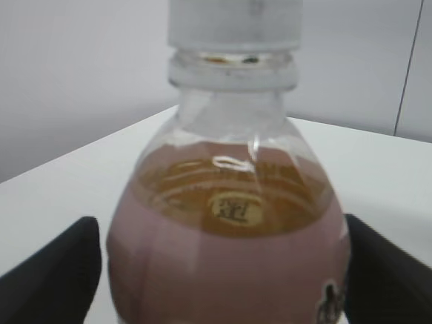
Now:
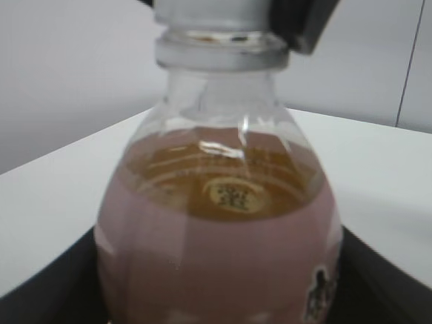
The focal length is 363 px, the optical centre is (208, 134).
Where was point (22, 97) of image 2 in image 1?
[23, 105]
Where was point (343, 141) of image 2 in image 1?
[342, 150]
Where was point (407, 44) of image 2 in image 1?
[405, 54]
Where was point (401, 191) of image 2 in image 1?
[401, 200]
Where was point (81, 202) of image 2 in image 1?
[81, 210]
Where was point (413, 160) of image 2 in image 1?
[412, 168]
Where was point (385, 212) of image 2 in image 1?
[386, 221]
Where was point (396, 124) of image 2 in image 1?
[395, 133]
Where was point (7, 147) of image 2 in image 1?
[6, 155]
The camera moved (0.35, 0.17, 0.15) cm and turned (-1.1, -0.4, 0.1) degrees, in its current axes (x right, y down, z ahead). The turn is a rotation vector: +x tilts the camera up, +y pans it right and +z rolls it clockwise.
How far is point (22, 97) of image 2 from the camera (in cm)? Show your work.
In image 1: (23, 105)
Lens distortion: small
Without the rotation = (23, 105) rotated by (1.1, 0.4, -0.1) degrees = (26, 98)
Parallax in x = 26 − 22 = 4 px, too small to triangulate
Depth ≈ 52.6 cm
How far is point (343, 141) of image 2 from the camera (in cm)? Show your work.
In image 1: (342, 150)
Lens distortion: small
Without the rotation = (342, 150) rotated by (1.1, 0.4, -0.1) degrees = (345, 143)
Parallax in x = 345 − 343 = 2 px, too small to triangulate
Depth ≈ 53.9 cm
